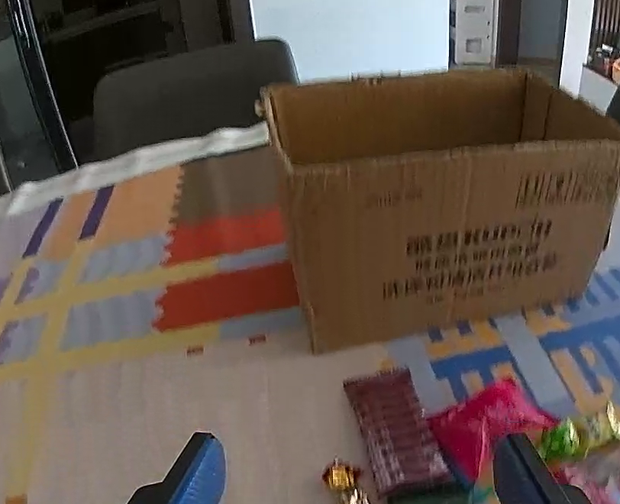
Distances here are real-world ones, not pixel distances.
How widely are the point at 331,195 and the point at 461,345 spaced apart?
0.522 ft

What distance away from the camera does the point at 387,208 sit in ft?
0.862

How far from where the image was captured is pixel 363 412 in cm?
28.7

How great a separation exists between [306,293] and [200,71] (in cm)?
62.3

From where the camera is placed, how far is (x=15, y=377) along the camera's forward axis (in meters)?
0.358

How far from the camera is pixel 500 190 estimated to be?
0.263 meters

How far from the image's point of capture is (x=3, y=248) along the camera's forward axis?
549 mm

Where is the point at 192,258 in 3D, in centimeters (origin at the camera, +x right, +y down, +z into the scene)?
(-11.6, 0.5, 45.7)

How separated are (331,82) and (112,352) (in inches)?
11.15

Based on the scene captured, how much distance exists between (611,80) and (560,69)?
58.3 cm

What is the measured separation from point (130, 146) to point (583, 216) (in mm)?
733

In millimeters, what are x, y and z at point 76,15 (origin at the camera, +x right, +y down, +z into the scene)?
(-1888, -1945, 3096)

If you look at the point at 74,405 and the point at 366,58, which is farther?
the point at 366,58

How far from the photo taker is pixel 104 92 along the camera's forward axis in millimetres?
766

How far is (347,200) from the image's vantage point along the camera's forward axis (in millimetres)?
256

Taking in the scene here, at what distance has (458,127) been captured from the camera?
0.394m

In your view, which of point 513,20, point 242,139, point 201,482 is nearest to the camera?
point 201,482

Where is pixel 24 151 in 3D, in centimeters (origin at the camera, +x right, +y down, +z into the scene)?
(-111.0, -42.3, 155.5)

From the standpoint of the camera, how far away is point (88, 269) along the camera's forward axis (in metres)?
0.470

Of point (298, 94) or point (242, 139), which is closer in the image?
point (298, 94)

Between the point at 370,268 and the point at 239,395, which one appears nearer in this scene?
the point at 370,268

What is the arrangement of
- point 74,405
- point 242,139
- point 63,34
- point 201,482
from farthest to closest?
point 63,34 → point 242,139 → point 74,405 → point 201,482

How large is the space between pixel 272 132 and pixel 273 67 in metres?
0.557
